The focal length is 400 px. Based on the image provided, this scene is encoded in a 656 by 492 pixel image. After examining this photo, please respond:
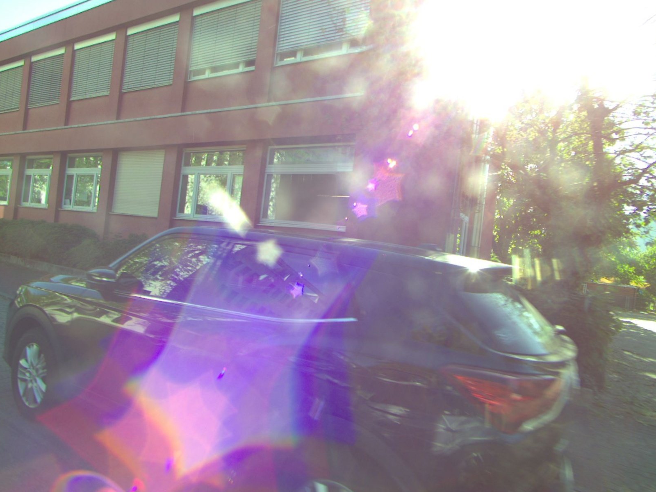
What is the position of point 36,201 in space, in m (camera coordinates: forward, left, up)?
(16.32, 12.00, 1.76)

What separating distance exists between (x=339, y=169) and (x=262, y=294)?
21.3 ft

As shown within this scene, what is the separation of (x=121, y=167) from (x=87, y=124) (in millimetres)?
2507

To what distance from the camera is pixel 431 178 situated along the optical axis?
9655 mm

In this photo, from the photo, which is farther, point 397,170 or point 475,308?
point 397,170

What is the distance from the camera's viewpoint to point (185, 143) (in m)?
10.7

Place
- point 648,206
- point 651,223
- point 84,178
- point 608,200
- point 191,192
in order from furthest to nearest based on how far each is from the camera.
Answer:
1. point 84,178
2. point 191,192
3. point 651,223
4. point 648,206
5. point 608,200

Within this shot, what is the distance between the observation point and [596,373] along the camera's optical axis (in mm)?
5679

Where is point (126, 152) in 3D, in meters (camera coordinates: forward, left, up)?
(12.54, 6.32, 2.80)

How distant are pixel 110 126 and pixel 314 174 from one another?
294 inches

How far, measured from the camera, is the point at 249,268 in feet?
8.55

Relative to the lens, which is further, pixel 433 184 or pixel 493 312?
pixel 433 184

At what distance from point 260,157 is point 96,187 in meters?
7.07

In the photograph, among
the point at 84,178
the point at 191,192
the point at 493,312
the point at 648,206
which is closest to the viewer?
the point at 493,312

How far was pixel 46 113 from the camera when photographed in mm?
14957

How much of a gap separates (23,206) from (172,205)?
8.79 metres

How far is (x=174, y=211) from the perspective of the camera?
11.2 meters

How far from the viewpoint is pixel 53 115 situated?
48.3ft

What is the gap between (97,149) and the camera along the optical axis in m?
12.7

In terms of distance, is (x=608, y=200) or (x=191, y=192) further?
(x=191, y=192)

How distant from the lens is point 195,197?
10973 millimetres

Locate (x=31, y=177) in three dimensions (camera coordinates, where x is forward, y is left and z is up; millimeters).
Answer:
(15366, 11472, 2529)

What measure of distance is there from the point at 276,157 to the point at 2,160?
46.5ft
